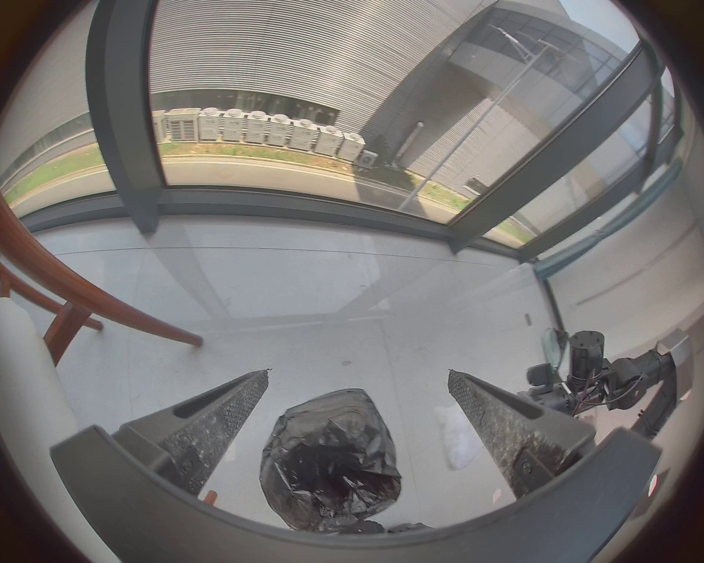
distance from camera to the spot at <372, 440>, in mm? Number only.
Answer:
276
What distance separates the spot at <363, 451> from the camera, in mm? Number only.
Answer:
257
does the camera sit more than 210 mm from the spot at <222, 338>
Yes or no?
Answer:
Yes
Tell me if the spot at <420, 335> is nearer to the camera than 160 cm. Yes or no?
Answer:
Yes
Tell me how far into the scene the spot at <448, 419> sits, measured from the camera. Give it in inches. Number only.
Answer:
25.1
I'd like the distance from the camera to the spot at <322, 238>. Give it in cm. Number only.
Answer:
74.0
